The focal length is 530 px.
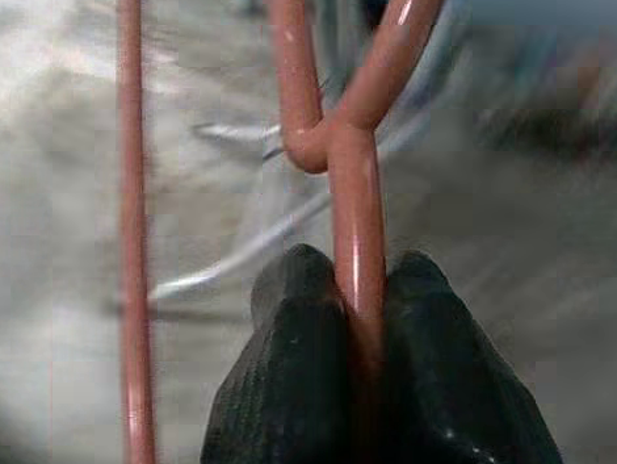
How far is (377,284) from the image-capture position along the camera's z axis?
8.0cm

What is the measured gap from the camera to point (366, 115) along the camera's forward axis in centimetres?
9.0

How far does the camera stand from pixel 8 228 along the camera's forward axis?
973 millimetres

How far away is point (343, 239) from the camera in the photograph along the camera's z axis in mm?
88

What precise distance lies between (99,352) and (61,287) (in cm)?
14.1

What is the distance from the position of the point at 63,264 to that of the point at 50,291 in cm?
5.6

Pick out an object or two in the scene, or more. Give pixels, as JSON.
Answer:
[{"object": "pink wire hanger", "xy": [356, 138]}]

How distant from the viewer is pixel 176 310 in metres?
0.941

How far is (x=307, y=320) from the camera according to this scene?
69 mm

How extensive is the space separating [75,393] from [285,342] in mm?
904

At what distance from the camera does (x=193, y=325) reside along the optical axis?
0.933 metres

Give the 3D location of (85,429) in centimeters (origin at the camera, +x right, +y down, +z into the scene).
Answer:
(-35.7, 31.5, 84.2)

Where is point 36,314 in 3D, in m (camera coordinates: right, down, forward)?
(-0.458, 0.139, 0.889)

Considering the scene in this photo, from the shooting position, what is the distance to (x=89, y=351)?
34.41 inches
